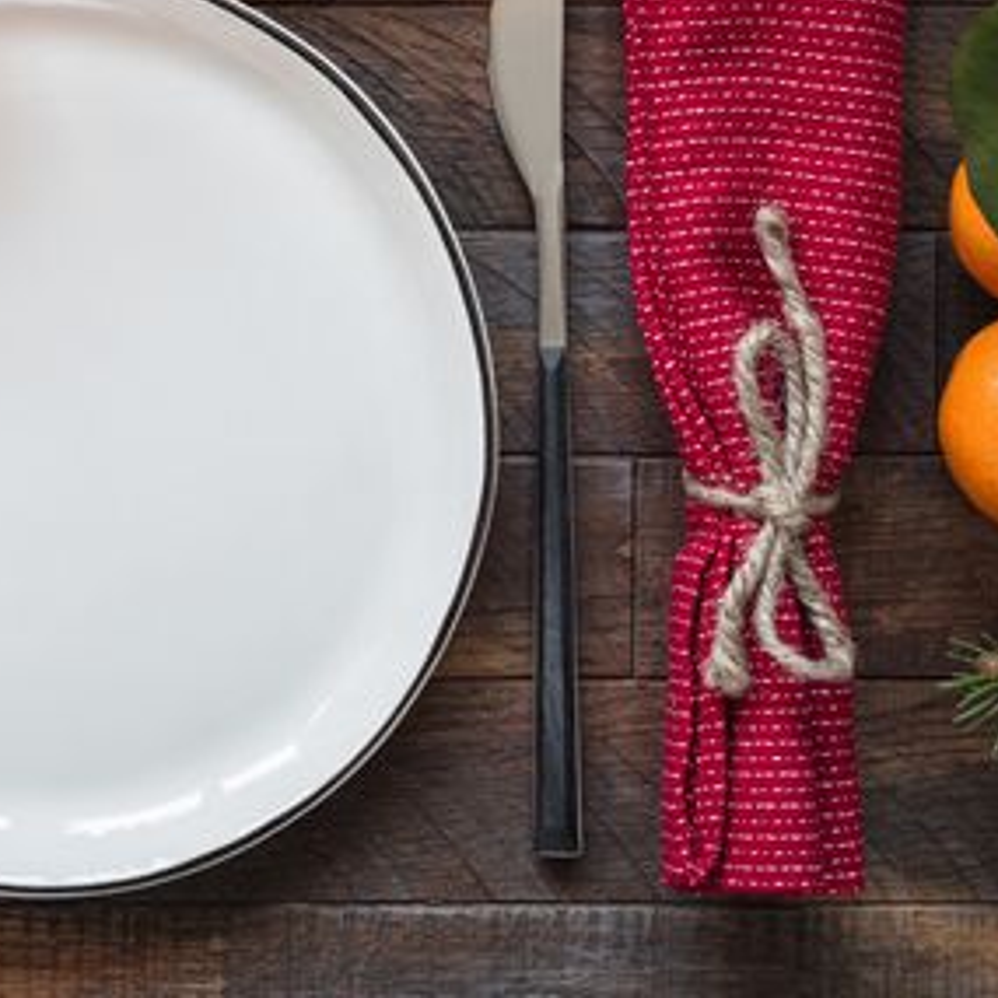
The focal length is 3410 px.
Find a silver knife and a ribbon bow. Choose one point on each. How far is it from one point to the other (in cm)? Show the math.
Silver knife: at (551, 239), depth ~ 78.6 cm
Ribbon bow: at (779, 488), depth ~ 76.9 cm
Gap across the image ~ 7.4 cm
Depth gap = 78.6 - 76.9 = 1.7 cm
Total distance = sqrt(gap across the image**2 + depth gap**2) = sqrt(7.4**2 + 1.7**2) = 7.6 cm
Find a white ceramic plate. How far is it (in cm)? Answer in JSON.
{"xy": [29, 421], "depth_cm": 79.9}
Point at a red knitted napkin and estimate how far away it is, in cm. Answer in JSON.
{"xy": [765, 337], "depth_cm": 76.3}
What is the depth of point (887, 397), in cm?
79.8
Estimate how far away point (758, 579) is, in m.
0.770
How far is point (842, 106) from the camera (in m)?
0.776
